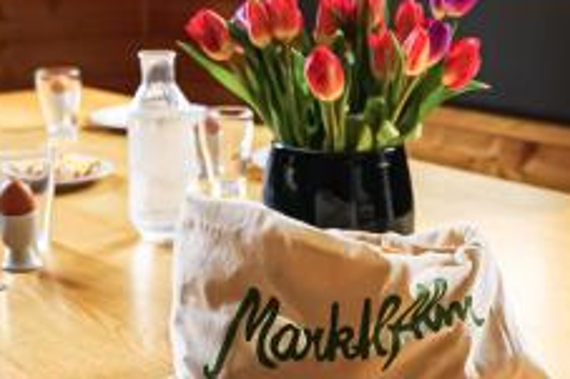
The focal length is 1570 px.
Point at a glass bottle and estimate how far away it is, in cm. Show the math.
Position in the image: (159, 149)
Edges: (156, 239), (161, 51)
Span in pixels = sqrt((161 - 156)^2 + (239 - 51)^2) = 188 px
Real span ≈ 20.5 cm
Depth = focal length * real span / span in pixels = 1570 * 20.5 / 188 = 171.2 cm
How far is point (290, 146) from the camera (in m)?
1.459
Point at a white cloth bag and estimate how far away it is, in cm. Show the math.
Position in the image: (317, 314)
Edges: (172, 320), (518, 330)
Span in pixels = sqrt((518 - 172)^2 + (330 - 320)^2) = 346 px
Real span ≈ 26.9 cm
Depth = focal length * real span / span in pixels = 1570 * 26.9 / 346 = 122.1 cm
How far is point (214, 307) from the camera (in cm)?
121.8
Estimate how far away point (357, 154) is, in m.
1.437
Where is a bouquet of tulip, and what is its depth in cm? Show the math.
Position in the image: (342, 58)
Edges: (194, 58), (480, 56)
Span in pixels = sqrt((480 - 194)^2 + (58 - 56)^2) = 286 px
Real span ≈ 26.2 cm
Depth = focal length * real span / span in pixels = 1570 * 26.2 / 286 = 143.8 cm
